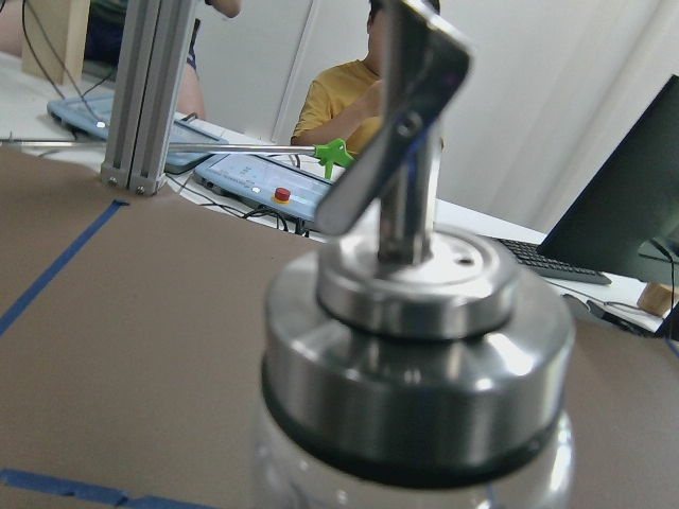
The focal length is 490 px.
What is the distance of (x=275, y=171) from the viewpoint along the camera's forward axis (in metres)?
1.036

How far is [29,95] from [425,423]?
1.146 meters

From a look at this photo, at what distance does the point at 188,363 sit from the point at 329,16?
2.203 meters

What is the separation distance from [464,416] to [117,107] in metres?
0.518

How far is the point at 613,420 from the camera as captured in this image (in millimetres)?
532

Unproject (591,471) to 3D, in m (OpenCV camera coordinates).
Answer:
(0.229, 0.200, 0.447)

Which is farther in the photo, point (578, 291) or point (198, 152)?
point (578, 291)

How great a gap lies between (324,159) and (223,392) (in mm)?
783

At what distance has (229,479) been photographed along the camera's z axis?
316 millimetres

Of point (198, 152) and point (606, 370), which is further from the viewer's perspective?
point (198, 152)

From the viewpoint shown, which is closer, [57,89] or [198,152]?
[198,152]

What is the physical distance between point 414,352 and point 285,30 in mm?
2370

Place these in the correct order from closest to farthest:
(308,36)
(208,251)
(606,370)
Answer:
(208,251) < (606,370) < (308,36)

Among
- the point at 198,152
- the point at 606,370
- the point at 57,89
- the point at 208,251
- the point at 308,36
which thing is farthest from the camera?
the point at 308,36

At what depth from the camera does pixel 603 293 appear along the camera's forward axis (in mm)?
1154

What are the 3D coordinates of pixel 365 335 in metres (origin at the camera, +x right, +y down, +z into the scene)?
(0.009, 0.029, 0.172)

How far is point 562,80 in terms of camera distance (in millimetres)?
2424

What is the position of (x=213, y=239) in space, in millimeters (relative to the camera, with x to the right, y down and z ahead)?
(-147, -16, 569)

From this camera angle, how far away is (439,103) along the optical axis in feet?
0.496

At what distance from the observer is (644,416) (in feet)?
1.834

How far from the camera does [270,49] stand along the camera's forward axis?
229.6 cm

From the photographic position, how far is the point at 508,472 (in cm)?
18.2

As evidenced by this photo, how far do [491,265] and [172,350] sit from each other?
0.296 m
